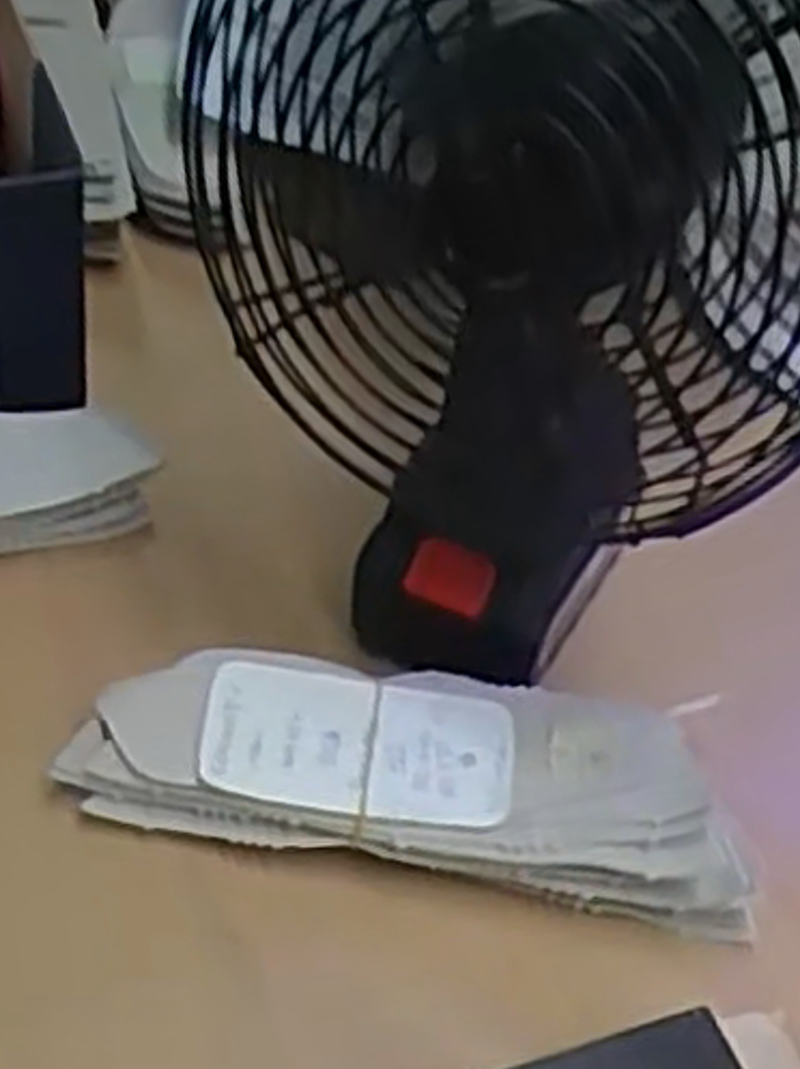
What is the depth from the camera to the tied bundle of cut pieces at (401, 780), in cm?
52.0
